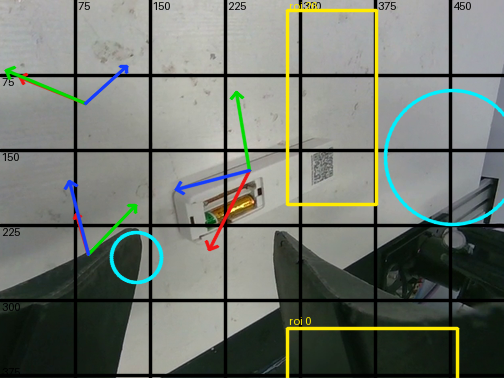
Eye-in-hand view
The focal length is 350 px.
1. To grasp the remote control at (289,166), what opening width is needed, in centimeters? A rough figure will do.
4 centimeters.
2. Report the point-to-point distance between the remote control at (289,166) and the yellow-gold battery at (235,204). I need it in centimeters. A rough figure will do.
5 centimeters.
